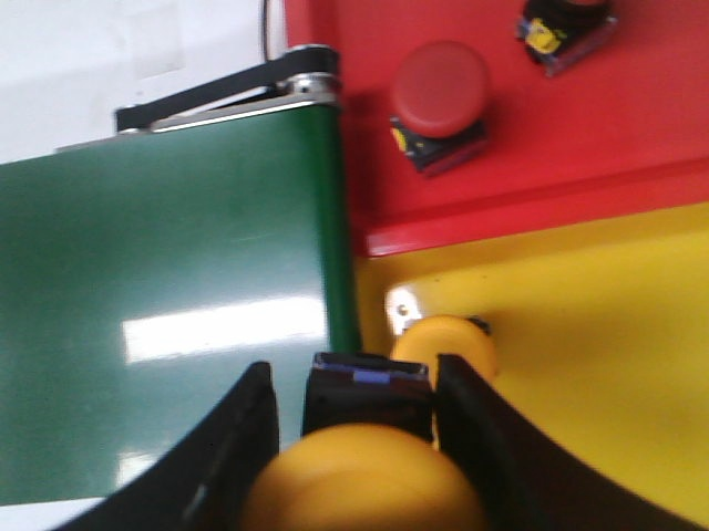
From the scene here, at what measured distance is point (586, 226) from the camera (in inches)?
9.95

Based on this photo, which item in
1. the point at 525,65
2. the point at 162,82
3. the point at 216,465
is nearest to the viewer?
the point at 216,465

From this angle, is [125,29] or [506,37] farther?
[125,29]

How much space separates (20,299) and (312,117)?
15.4 cm

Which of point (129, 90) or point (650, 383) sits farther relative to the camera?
point (129, 90)

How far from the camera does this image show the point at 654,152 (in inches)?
10.60

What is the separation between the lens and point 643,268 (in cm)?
26.6

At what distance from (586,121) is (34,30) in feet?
1.08

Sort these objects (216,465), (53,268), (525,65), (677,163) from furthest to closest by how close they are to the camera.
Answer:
1. (525,65)
2. (677,163)
3. (53,268)
4. (216,465)

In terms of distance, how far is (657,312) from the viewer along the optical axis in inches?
10.38

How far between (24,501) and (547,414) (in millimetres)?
241

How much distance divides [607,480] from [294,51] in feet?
0.68

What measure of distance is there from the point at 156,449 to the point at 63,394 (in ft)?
0.16

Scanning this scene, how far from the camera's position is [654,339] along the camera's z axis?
26.3 centimetres

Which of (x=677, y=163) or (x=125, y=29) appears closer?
(x=677, y=163)

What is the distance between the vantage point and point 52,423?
23.9 centimetres

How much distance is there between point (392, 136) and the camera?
0.29 meters

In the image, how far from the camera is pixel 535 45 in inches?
9.90

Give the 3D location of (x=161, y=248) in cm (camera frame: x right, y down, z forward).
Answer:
(-8.3, -0.2, 23.8)

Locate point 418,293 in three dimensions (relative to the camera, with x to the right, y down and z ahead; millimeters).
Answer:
(35, 21, 282)

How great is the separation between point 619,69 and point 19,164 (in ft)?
0.96

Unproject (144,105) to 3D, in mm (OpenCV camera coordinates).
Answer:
(-101, -72, 268)

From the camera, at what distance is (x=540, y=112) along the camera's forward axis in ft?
0.92
